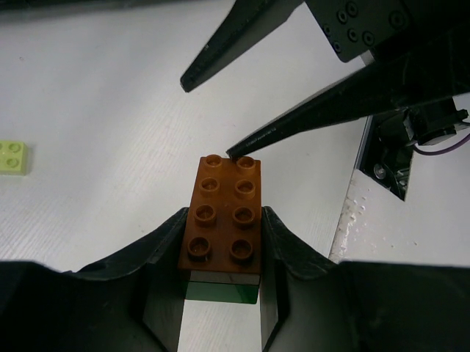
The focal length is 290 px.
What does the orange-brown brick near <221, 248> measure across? About 1.2 in.
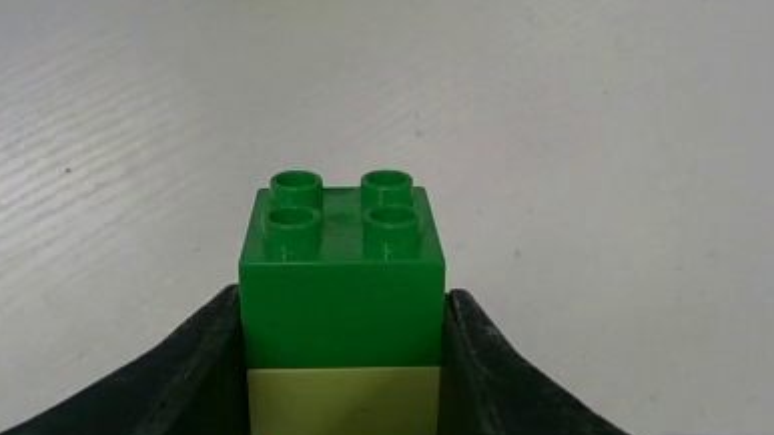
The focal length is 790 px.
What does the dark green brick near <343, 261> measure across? About 1.2 in.
